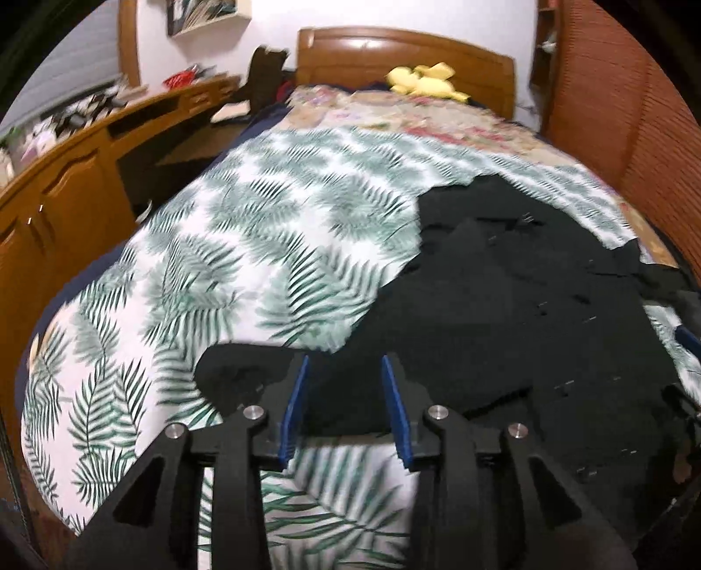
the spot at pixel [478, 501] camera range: 41 mm
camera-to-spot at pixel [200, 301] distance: 244 mm
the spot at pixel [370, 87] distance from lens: 1239 mm
